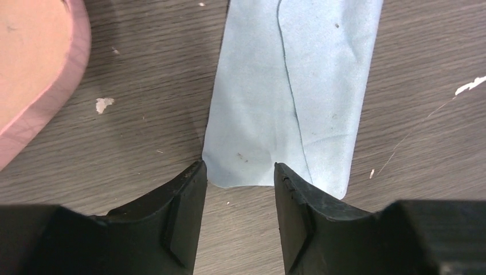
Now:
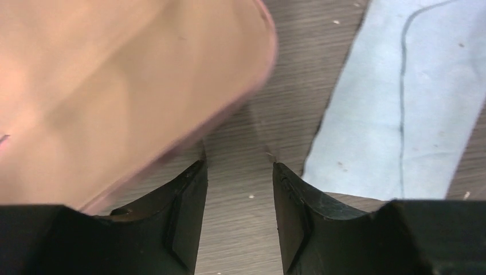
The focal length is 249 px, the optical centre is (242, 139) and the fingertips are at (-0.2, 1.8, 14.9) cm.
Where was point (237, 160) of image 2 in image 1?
[124, 161]
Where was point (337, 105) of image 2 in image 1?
[222, 94]
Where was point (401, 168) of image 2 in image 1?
[303, 153]
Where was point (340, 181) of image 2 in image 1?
[243, 173]
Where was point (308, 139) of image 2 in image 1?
[200, 132]
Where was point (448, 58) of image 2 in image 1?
[327, 40]
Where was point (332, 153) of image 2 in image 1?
[227, 144]
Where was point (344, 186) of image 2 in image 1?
[249, 177]
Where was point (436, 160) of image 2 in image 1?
[334, 142]
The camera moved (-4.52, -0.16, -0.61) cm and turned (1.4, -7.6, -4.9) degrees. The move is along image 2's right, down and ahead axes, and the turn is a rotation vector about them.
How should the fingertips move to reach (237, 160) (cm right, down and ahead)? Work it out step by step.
In image 1: (124, 161)
Lens distortion: small
Corrected for the turn = (124, 161) rotated by (-1.4, 7.6, 4.9) degrees = (160, 158)
Shift in x = 160 - 237 = -77 px
Pixels from centre = 160 - 242 = -82 px
Depth = (focal length * move right - pixels from centre * move ahead) / shift = (249 * (-4.52) - (-82) * (-0.61)) / (-77) = (-1125.48 - 50.02) / (-77) = -1175.5 / (-77) = 15.3 cm
Right of the camera = (x - centre x) * depth / focal length = (237 - 242) * 15.3 / 249 = -0.3 cm
Down from the camera = (y - centre y) * depth / focal length = (160 - 139) * 15.3 / 249 = 1.3 cm
Offset = (right, down, depth) - fingertips = (-0.3, 1.3, 15.3) - (-0.2, 1.8, 14.9) = (-0.1, -0.5, 0.4) cm
Would closing now pinch that exact spot? maybe
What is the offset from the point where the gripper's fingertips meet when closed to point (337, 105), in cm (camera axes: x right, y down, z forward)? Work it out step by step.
In image 1: (222, 94)
Lens distortion: small
Corrected for the turn = (222, 94) rotated by (-1.4, 7.6, 4.9) degrees = (259, 100)
Shift in x = 259 - 337 = -78 px
Pixels from centre = 259 - 242 = 17 px
Depth = (focal length * move right - pixels from centre * move ahead) / shift = (249 * (-4.52) - 17 * (-0.61)) / (-78) = (-1125.48 - (-10.37)) / (-78) = -1115.11 / (-78) = 14.3 cm
Right of the camera = (x - centre x) * depth / focal length = (337 - 242) * 14.3 / 249 = 5.5 cm
Down from the camera = (y - centre y) * depth / focal length = (105 - 139) * 14.3 / 249 = -2.0 cm
Offset = (right, down, depth) - fingertips = (5.5, -2.0, 14.3) - (-0.2, 1.8, 14.9) = (5.7, -3.8, -0.6) cm
Would closing now pinch that exact spot? no
